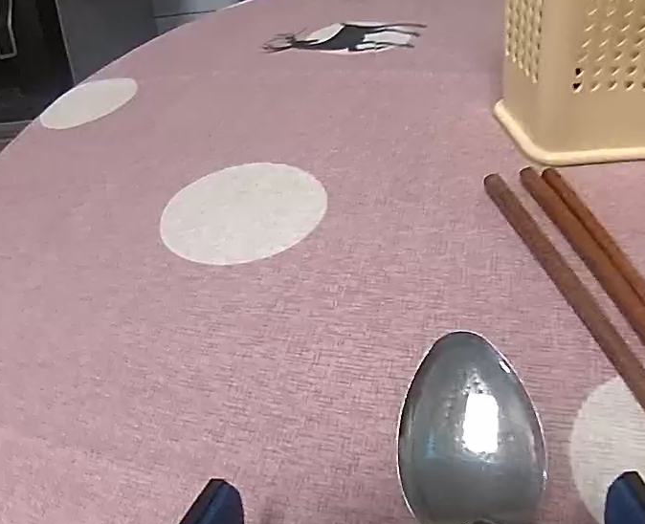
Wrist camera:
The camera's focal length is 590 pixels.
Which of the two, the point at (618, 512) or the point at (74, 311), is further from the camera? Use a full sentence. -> Between the point at (74, 311) and the point at (618, 512), the one that lies farther from the camera is the point at (74, 311).
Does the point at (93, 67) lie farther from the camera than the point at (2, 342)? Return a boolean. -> True
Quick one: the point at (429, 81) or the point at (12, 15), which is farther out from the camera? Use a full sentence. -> Of the point at (12, 15) and the point at (429, 81), the one farther from the camera is the point at (12, 15).
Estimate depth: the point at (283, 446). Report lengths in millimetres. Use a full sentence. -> Along the camera's viewing axis, the point at (283, 446) is 154 mm out.
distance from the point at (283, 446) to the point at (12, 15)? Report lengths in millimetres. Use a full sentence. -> A straight line from the point at (283, 446) to the point at (12, 15) would be 799 mm long.
